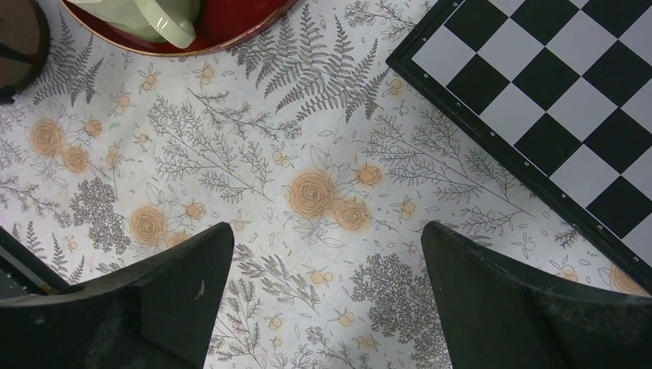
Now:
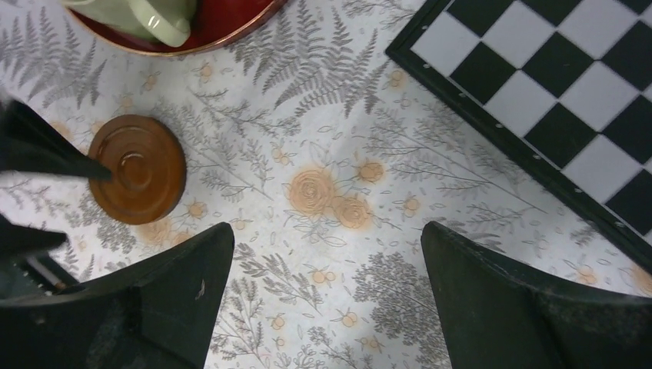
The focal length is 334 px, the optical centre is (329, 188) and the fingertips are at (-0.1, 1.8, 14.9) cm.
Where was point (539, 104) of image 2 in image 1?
[529, 115]
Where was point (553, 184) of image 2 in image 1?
[541, 189]
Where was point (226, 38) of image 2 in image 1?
[231, 42]
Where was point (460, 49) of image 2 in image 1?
[457, 61]
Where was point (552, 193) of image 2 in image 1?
[539, 198]
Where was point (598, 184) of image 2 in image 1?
[581, 190]
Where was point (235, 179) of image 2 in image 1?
[235, 180]
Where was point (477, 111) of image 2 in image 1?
[472, 119]
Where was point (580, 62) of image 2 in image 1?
[567, 77]
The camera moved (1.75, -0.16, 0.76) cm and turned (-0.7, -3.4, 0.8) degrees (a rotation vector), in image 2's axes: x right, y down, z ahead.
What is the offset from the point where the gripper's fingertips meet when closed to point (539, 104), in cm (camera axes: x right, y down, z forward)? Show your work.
In image 1: (529, 115)
Lens distortion: small
Without the rotation = (529, 115) rotated by (0.7, 3.4, -0.8) degrees = (556, 105)
Disparity in x = 556 - 539 = 17 px
Pixels from centre = 556 - 329 = 227 px
Depth = (focal length × move right - pixels from centre × move ahead) / disparity = (334 × 1.75 - 227 × 0.76) / 17 = (584.5 - 172.52) / 17 = 411.98 / 17 = 24.2 cm
Right of the camera ≈ 15.4 cm
Down from the camera ≈ -6.1 cm
Offset = (right, down, depth) - fingertips = (15.4, -6.1, 24.2) - (-0.1, 1.8, 14.9) = (15.5, -7.9, 9.3) cm
If I closed now, would that point be between the fingertips? no
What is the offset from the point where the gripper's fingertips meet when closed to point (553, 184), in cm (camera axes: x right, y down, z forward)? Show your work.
In image 1: (541, 189)
Lens distortion: small
Without the rotation = (541, 189) rotated by (0.7, 3.4, -0.8) degrees = (570, 182)
Disparity in x = 570 - 553 = 17 px
Pixels from centre = 570 - 329 = 241 px
Depth = (focal length × move right - pixels from centre × move ahead) / disparity = (334 × 1.75 - 241 × 0.76) / 17 = (584.5 - 183.16) / 17 = 401.34 / 17 = 23.6 cm
Right of the camera ≈ 16.1 cm
Down from the camera ≈ -0.3 cm
Offset = (right, down, depth) - fingertips = (16.1, -0.3, 23.6) - (-0.1, 1.8, 14.9) = (16.2, -2.1, 8.7) cm
If I closed now, would that point be between the fingertips? no
